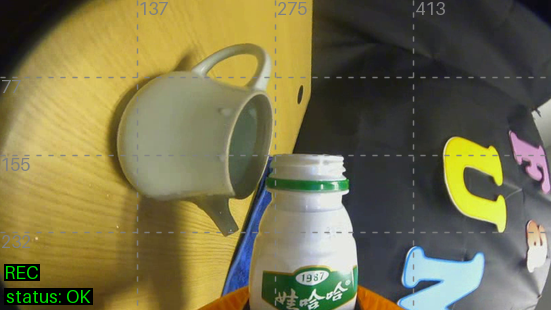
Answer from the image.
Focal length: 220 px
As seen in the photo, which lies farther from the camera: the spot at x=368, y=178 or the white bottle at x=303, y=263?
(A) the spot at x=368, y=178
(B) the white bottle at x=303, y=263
A
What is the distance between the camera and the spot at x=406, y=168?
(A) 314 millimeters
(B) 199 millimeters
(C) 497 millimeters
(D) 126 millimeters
C
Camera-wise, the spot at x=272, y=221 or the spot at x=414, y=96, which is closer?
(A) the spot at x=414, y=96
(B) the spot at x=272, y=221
B
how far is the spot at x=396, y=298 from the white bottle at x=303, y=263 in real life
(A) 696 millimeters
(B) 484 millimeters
B
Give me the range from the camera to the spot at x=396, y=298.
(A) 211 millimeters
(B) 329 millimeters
B
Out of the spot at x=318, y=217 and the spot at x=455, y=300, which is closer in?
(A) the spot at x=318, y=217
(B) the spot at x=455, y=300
A
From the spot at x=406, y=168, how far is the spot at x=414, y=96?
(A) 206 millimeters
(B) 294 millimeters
B
